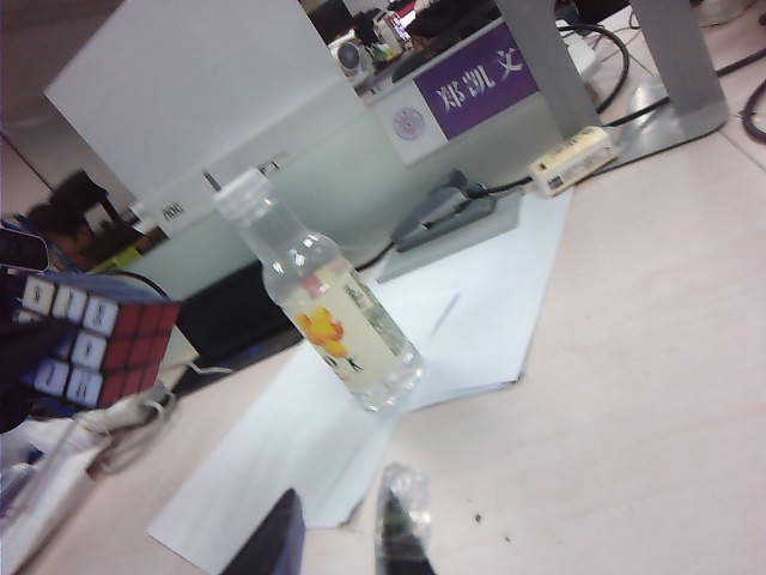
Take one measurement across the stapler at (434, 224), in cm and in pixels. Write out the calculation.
Physical size ≈ 12.0 cm
Edge pixels: (404, 251), (479, 186)
Size in pixels = √((479 - 404)² + (251 - 186)²) = 99 px
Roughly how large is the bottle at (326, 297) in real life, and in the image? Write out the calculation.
Physical size ≈ 20.2 cm
Edge pixels: (230, 183), (405, 391)
Size in pixels = √((405 - 230)² + (391 - 183)²) = 272 px
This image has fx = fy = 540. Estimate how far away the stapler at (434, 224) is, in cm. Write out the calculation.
Depth = focal length × physical size / size in pixels = 540 × 12.0 / 99 = 65.5 cm
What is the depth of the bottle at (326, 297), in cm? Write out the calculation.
Depth = focal length × physical size / size in pixels = 540 × 20.2 / 272 = 40.1 cm
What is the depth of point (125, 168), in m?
1.008
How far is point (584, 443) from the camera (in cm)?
29.5
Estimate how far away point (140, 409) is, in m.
0.711
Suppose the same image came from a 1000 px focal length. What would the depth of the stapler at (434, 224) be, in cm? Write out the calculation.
Depth = focal length × physical size / size in pixels = 1000 × 12.0 / 99 = 121.2 cm
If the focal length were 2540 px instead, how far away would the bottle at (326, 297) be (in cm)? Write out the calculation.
Depth = focal length × physical size / size in pixels = 2540 × 20.2 / 272 = 188.6 cm
